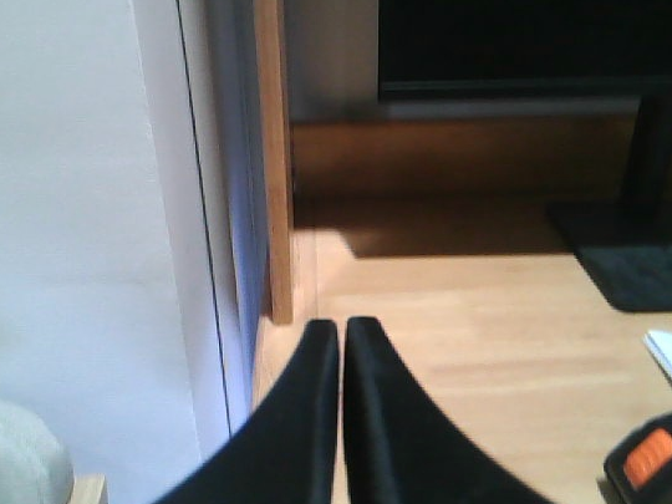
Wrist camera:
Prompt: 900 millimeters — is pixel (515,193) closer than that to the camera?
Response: Yes.

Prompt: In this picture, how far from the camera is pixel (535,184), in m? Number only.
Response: 0.659

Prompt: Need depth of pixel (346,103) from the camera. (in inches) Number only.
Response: 25.3

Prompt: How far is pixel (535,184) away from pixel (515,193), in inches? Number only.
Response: 0.9

